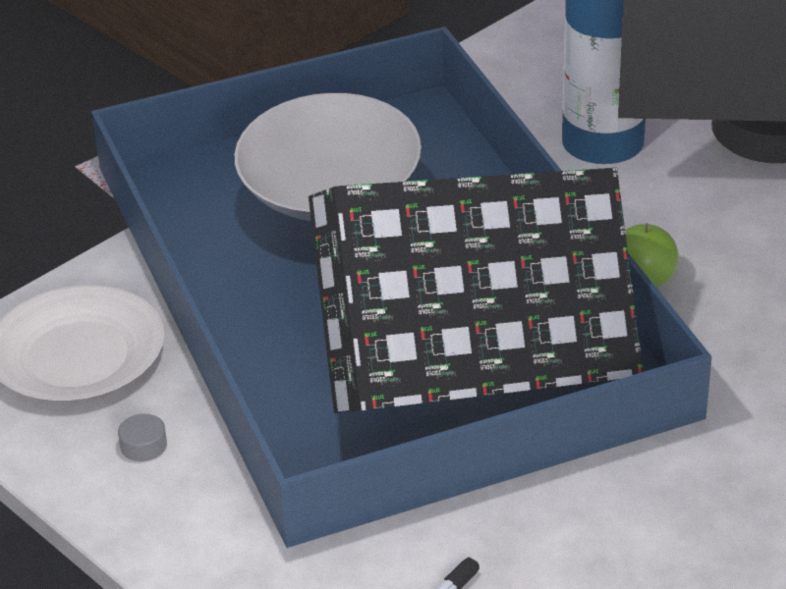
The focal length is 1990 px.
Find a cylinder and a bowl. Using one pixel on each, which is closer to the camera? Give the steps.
Cylinder: at (142, 437), depth ≈ 176.4 cm
Bowl: at (324, 148), depth ≈ 202.7 cm
Comparison: 176.4 < 202.7
Answer: cylinder
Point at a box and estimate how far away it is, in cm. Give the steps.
Position in the image: (474, 286)
Edges: (320, 301), (628, 264)
Size in the image = √((628 − 320)² + (301 − 264)²) = 310 px
Physical size ≈ 28.7 cm
Depth = focal length × physical size ÷ size in the image = 1990 × 28.7 ÷ 310 = 184.2 cm
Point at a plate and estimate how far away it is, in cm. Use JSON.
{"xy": [78, 342], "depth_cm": 189.5}
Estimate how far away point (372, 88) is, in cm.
218.4
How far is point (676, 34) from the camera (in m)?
1.89
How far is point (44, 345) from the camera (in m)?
1.89
